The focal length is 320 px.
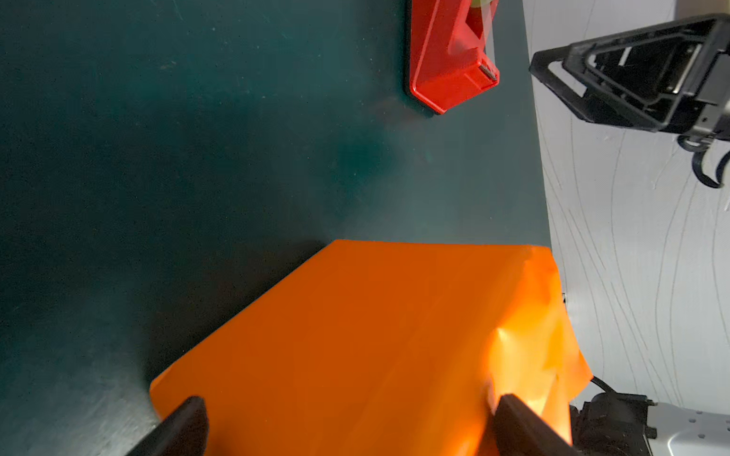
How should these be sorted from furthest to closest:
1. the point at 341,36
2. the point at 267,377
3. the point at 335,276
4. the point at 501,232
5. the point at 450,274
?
the point at 501,232 → the point at 341,36 → the point at 335,276 → the point at 450,274 → the point at 267,377

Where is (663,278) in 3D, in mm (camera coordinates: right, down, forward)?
(514, 84, 573)

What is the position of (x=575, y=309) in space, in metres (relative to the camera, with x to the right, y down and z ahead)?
(0.431, 0.159, 0.672)

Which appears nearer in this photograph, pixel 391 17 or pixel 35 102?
pixel 35 102

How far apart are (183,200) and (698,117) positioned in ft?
1.039

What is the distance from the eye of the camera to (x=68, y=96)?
0.400 ft

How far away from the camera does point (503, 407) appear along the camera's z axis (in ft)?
0.298

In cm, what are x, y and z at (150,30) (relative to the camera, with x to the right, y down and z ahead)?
(-9.9, -8.5, 14.4)

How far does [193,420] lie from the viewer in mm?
84

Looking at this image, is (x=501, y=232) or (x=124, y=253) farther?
(x=501, y=232)

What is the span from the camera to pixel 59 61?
120 millimetres

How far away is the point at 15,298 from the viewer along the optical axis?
0.107 meters

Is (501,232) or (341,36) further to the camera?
(501,232)

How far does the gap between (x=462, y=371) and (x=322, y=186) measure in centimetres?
15.1

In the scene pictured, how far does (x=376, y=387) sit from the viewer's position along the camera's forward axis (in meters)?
0.096

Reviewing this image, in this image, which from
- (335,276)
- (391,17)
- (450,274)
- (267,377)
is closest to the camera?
(267,377)

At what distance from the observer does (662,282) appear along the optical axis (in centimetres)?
57.5

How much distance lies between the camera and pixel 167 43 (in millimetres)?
150

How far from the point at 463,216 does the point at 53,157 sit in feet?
1.112

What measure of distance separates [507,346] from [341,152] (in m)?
0.167

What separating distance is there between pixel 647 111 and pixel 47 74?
34.8 cm

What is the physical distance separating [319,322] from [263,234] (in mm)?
71

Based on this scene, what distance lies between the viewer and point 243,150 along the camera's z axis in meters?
0.175
